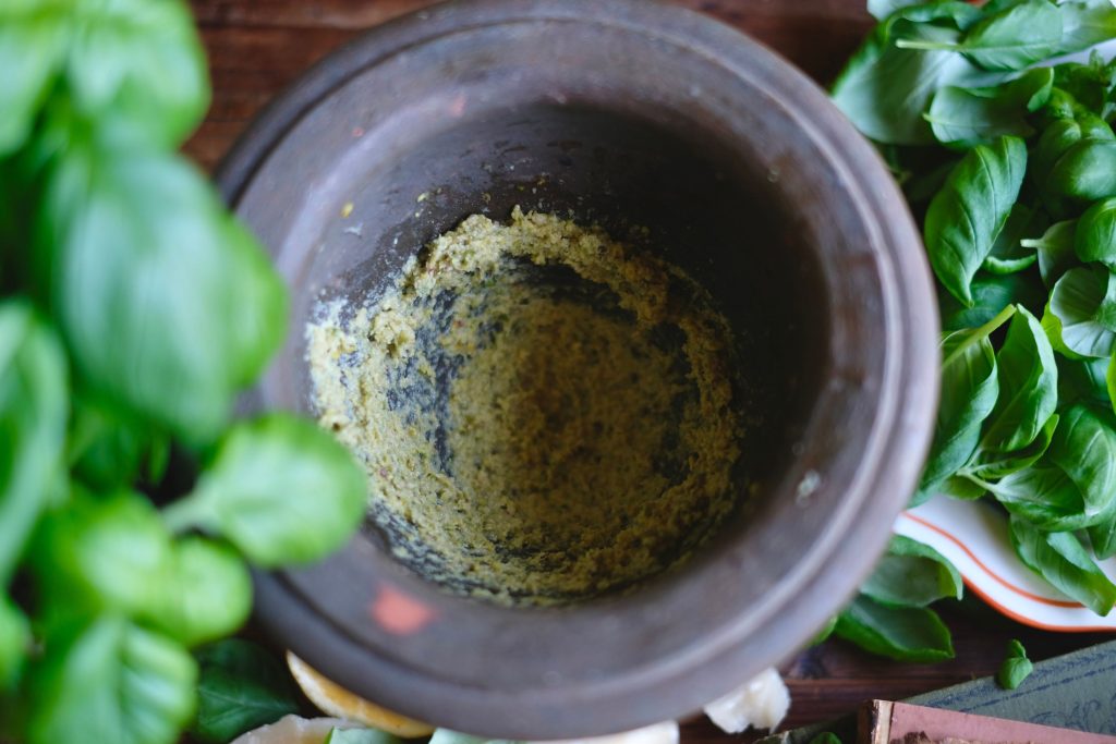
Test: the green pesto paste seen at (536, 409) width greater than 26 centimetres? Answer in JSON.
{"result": false}
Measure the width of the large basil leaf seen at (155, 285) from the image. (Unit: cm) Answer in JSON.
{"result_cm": 3.6}
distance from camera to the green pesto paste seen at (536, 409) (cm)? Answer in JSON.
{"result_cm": 38.1}
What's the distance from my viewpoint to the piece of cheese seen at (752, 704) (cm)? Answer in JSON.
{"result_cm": 41.3}
